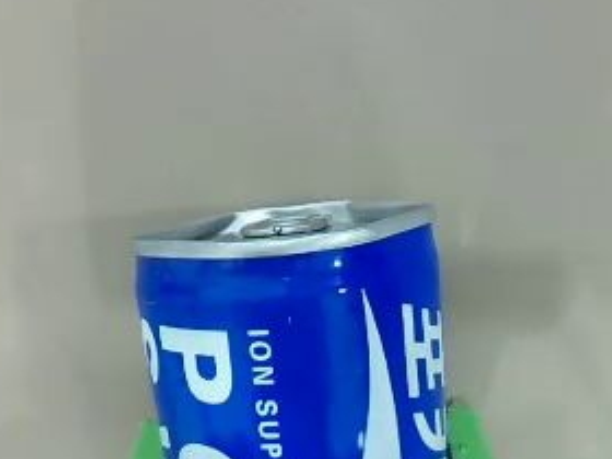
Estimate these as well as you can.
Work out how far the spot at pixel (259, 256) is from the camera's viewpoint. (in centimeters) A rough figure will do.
Looks like 10 centimeters.

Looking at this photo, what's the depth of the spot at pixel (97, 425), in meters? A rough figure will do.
It's about 0.17 meters away.

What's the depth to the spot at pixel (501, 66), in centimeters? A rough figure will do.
I'd estimate 16 centimeters.

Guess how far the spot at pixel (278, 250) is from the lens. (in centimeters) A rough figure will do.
Roughly 10 centimeters from the viewpoint.

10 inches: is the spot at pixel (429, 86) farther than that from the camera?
no

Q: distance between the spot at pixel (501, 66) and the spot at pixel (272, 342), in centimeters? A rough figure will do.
It comes to 9 centimeters.

